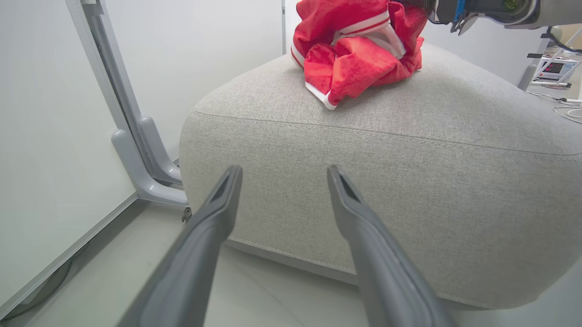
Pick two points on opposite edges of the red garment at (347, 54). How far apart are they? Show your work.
Physical size: about 19.1 cm
Opposite edges: (291, 54), (420, 54)
Apparent size = 420 - 291 = 129 px
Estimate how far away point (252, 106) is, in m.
0.301
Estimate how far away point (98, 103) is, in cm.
43.8
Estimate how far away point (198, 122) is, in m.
0.322
